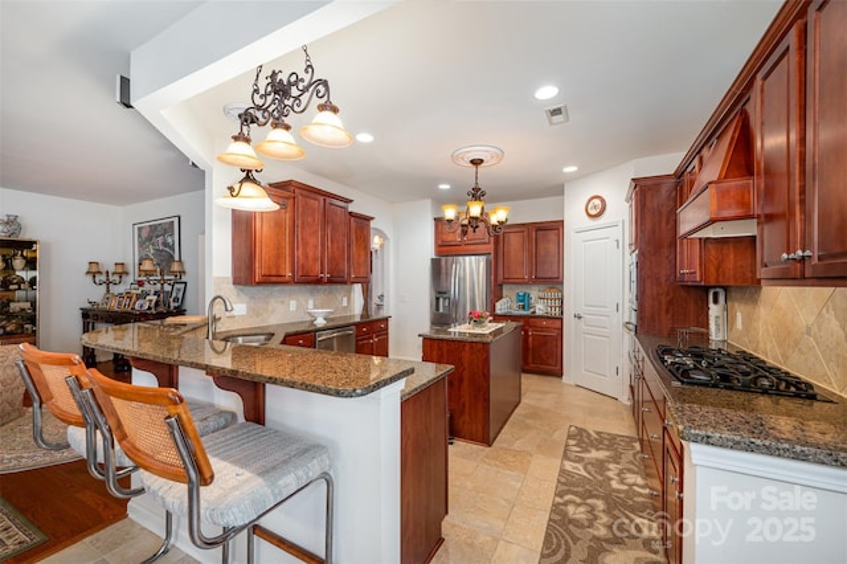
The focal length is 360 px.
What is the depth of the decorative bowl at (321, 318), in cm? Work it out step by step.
Endpoints: (306, 311), (332, 311)
Actual size ≈ 31.1 cm
Size in pixels = 332 − 306 = 26 px
Distance from the camera = focal length × actual size ÷ size in pixels = 360 × 31.1 ÷ 26 = 430.6 cm
